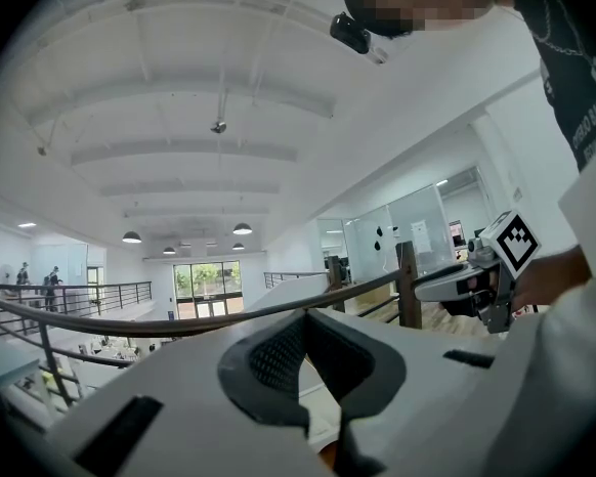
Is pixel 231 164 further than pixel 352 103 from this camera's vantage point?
Yes

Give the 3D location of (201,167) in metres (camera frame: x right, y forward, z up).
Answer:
(-2.541, 3.451, 1.843)

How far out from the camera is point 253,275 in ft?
23.891

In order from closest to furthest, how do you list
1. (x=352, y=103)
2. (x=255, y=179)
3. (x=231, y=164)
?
(x=352, y=103) → (x=231, y=164) → (x=255, y=179)

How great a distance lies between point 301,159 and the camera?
11.468 feet

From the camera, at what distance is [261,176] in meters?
4.379

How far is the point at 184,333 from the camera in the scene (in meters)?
0.602

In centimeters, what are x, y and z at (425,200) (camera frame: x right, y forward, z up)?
(286.9, 281.0, 85.4)

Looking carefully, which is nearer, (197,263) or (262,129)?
(262,129)

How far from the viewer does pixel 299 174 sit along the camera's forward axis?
3.642 meters

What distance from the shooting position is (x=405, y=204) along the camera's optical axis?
329.1cm

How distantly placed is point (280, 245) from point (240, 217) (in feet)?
7.270

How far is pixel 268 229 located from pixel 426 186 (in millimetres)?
5628

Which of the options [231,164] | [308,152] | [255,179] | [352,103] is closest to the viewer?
[352,103]

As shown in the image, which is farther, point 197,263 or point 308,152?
point 197,263

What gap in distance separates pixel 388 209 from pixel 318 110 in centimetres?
299.1

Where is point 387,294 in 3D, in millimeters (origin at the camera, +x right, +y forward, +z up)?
(2204, 3380, -1399)

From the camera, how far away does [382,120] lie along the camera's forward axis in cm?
149.1

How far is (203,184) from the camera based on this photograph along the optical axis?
13.527 feet

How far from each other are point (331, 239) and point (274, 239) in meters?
2.150

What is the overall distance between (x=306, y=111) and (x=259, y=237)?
6.211 metres

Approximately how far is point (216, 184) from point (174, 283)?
5508 millimetres

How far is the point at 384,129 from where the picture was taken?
1495 millimetres
